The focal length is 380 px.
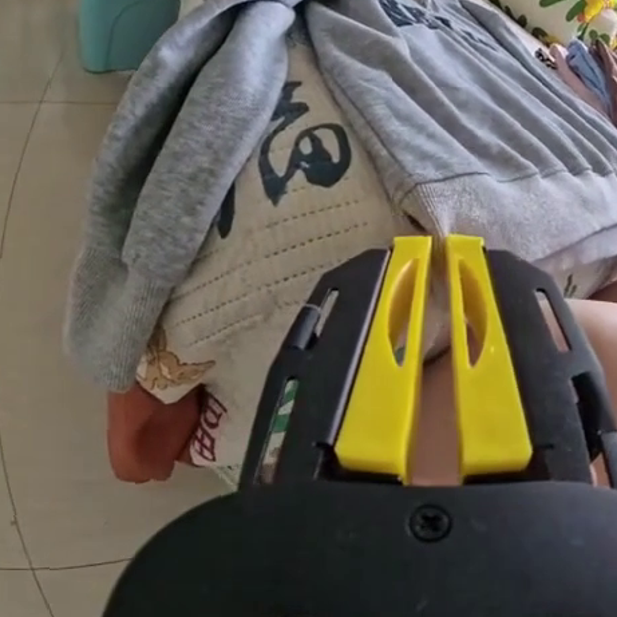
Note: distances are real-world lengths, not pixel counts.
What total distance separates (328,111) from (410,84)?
0.068 meters

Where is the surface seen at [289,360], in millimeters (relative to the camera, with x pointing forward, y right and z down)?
(89, -5, 12)

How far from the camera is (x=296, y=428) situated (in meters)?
0.076

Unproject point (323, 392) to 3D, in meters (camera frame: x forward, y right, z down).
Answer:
(0.080, 0.002, 0.018)

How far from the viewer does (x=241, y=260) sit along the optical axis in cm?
19.3

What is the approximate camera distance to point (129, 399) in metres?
0.272

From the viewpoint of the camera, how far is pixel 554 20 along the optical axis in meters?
1.024

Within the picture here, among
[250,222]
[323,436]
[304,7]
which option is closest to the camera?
[323,436]

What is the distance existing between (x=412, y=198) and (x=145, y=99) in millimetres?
178

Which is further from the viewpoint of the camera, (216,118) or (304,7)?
(304,7)

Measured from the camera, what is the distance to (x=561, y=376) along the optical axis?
0.216ft

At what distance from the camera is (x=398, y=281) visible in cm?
10.2

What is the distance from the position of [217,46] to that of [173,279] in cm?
15.4

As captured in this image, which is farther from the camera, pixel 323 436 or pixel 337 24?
pixel 337 24

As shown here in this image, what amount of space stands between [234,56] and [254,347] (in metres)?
0.175

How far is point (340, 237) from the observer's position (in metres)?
0.178

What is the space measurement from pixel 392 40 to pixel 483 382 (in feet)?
0.842

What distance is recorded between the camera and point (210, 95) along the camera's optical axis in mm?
202

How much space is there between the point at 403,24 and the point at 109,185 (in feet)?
1.169

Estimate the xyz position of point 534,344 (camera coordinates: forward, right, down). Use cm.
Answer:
(7.3, 4.9, 1.0)

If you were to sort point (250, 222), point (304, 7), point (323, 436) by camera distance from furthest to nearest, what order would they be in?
point (304, 7)
point (250, 222)
point (323, 436)

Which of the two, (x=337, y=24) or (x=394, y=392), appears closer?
(x=394, y=392)

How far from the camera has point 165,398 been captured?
0.890ft
